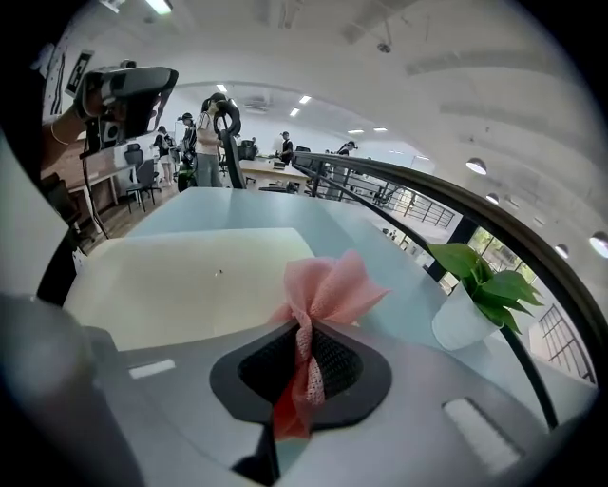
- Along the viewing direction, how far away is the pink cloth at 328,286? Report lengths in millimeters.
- 118 millimeters
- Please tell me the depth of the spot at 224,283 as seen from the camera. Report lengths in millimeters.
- 129 millimeters
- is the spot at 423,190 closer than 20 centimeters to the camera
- no
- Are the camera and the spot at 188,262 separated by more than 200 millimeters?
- no
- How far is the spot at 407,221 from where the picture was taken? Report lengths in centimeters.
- 406.0 centimeters
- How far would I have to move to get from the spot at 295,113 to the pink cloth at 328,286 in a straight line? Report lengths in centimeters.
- 604.9 centimeters
